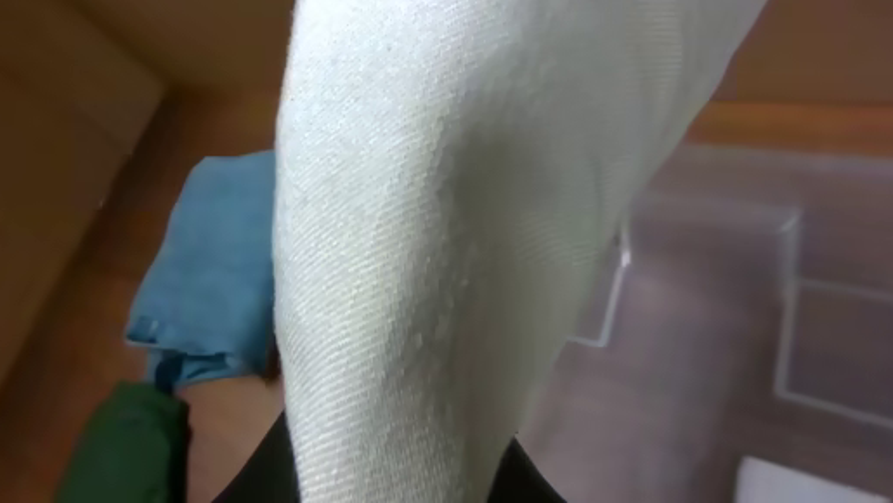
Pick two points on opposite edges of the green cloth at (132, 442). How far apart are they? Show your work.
Physical size ~ 10.5 cm
Edges: (78, 442), (188, 442)
Size in pixels = 188 - 78 = 110 px
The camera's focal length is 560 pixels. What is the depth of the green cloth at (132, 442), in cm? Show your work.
Distance from the camera = focal length * physical size / size in pixels = 560 * 10.5 / 110 = 53.5 cm
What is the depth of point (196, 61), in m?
0.70
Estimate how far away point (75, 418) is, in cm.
58.7
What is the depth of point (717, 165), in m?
0.29
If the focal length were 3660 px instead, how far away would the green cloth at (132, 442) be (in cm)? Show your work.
Distance from the camera = focal length * physical size / size in pixels = 3660 * 10.5 / 110 = 349.4 cm
